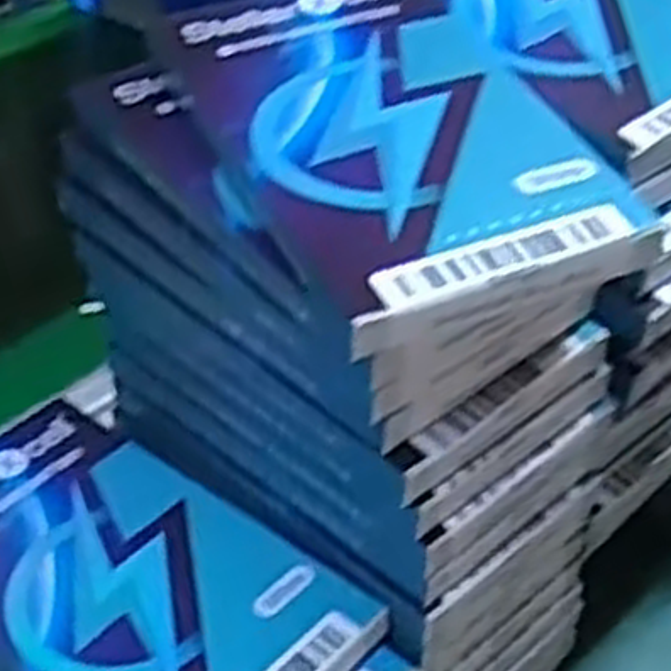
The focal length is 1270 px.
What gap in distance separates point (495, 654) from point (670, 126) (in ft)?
0.525

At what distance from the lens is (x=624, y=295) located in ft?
1.135

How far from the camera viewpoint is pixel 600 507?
1.320ft

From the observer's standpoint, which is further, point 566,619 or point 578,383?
point 566,619

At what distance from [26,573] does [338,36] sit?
16.7 cm

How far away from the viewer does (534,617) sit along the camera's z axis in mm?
389

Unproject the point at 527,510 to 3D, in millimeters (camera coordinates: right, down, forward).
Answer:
(53, 48, 346)

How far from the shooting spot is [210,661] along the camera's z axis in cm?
32.3

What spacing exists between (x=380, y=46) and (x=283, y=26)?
0.028 m

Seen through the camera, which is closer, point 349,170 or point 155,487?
point 349,170

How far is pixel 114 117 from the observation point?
0.351 metres

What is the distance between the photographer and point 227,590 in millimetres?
342

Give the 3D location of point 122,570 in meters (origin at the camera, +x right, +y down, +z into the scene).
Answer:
(-0.058, 0.064, 0.346)

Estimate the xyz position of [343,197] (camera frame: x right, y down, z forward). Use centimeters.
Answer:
(0.2, -3.1, 29.0)

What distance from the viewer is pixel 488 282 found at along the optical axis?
0.893 ft

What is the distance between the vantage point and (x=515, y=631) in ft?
1.249

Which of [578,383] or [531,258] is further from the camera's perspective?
[578,383]

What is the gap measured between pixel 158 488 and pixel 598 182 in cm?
15.6

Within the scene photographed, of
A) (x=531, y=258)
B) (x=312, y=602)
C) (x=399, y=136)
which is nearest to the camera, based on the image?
(x=531, y=258)

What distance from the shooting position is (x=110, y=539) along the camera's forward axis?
0.356 m

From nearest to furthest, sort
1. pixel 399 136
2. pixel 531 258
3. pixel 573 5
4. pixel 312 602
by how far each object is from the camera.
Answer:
pixel 531 258 → pixel 399 136 → pixel 312 602 → pixel 573 5

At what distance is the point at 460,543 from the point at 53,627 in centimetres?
10.9

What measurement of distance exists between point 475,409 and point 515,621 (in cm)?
9.5
